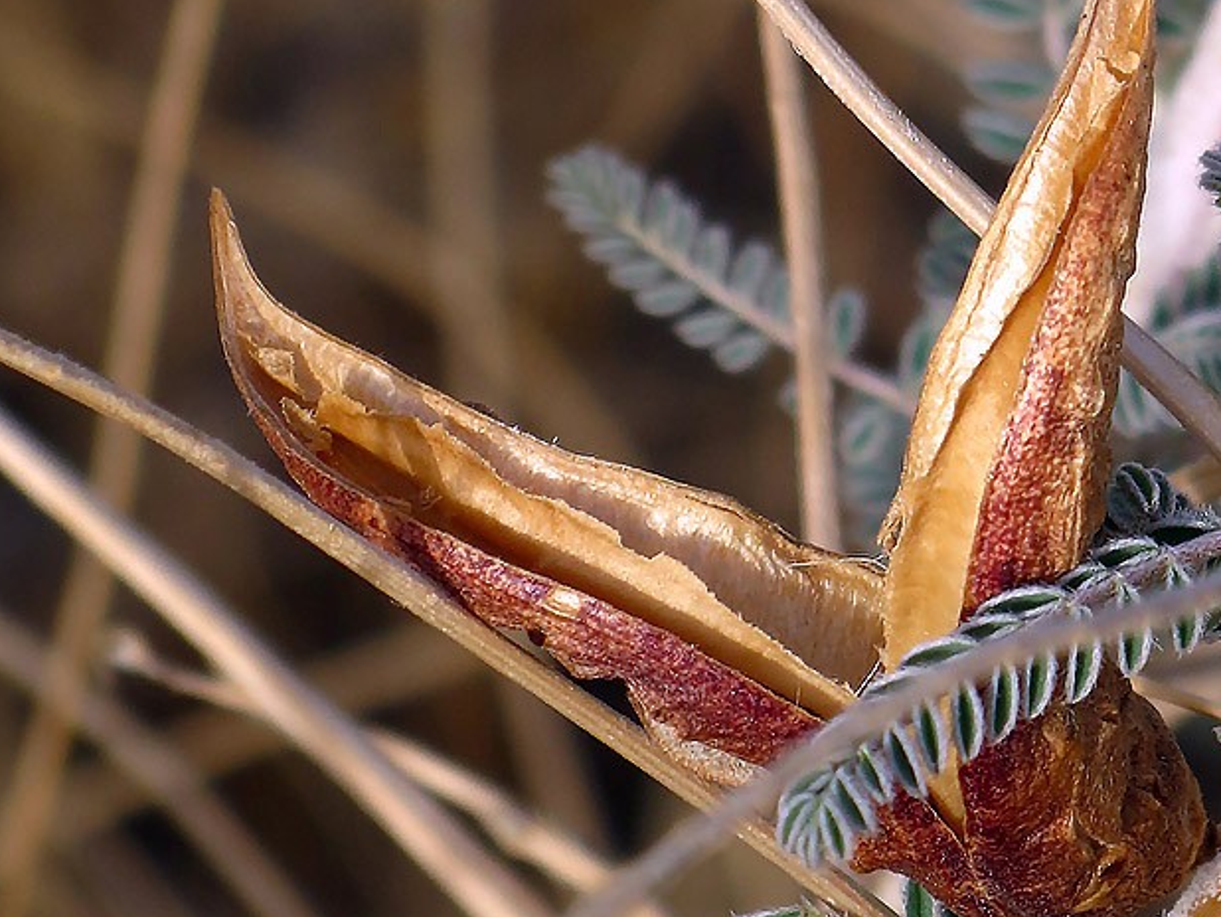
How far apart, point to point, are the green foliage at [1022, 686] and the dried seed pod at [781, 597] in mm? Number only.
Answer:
11
